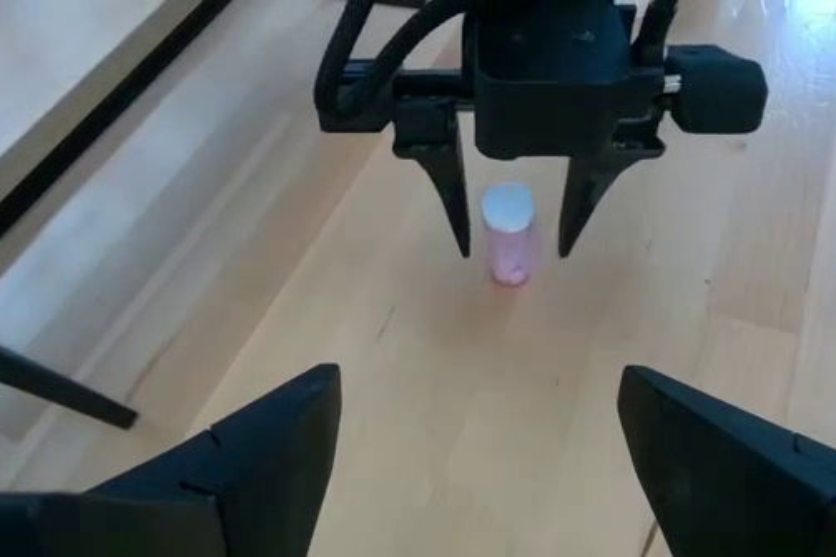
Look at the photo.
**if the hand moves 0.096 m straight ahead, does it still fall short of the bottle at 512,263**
Yep.

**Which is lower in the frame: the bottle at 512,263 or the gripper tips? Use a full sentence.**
The gripper tips are lower in the frame.

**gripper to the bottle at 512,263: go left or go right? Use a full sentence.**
In the photo, the bottle at 512,263 is found to the right of the gripper.

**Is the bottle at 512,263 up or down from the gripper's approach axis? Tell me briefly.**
Move the gripper down.

